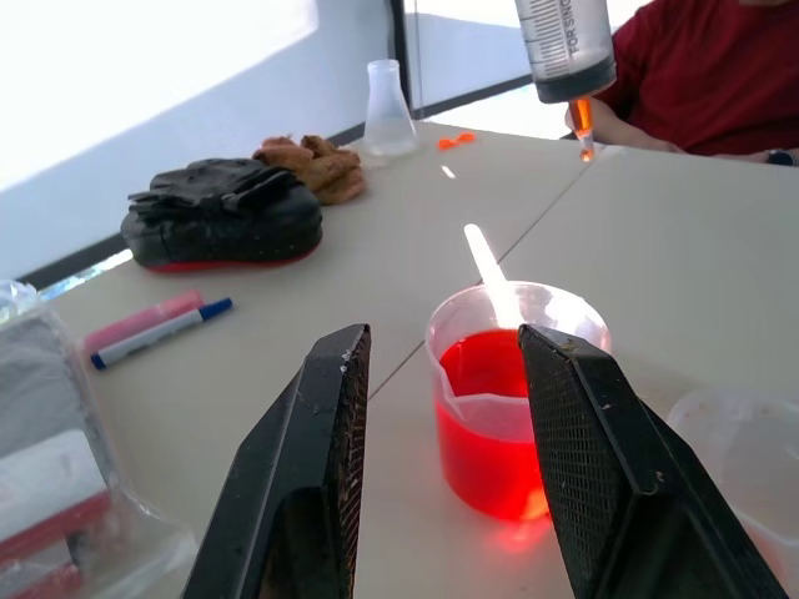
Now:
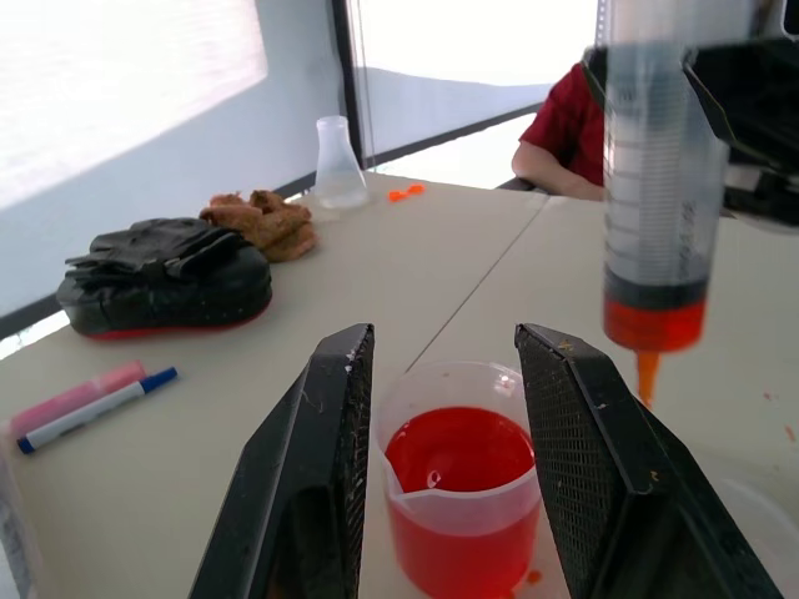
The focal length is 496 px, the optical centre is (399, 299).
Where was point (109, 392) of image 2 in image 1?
[170, 317]
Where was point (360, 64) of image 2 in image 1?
[411, 10]
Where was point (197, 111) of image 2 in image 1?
[249, 57]
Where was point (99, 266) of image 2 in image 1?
[159, 200]
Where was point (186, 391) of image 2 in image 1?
[241, 320]
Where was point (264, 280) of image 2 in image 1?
[314, 219]
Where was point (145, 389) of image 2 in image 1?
[203, 317]
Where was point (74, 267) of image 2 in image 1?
[136, 202]
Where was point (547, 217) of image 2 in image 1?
[602, 166]
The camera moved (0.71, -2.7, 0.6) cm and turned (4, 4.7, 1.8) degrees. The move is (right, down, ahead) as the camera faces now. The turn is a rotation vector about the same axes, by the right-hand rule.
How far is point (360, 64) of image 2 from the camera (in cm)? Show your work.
Match in image 1: (411, 10)
Lens distortion: small
Without the rotation = (411, 10) rotated by (-4, -4.7, -1.8) degrees = (362, 55)
Parallax in y = 55 − 64 = -9 px, too small to triangulate
Estimated depth ≈ 116.7 cm
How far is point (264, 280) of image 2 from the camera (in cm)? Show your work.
Match in image 1: (314, 219)
Lens distortion: small
Without the rotation = (314, 219) rotated by (-4, -4.7, -1.8) degrees = (270, 256)
Parallax in y = 256 − 280 = -24 px
Pixels from centre = 256 − 299 = -43 px
Depth = (focal length × move down − pixels from centre × move ahead) / parallax = (496 × (-2.7) − (-43) × 0.6) / (-24) = (-1339.2 − (-25.8)) / (-24) = -1313.4 / (-24) = 54.7 cm
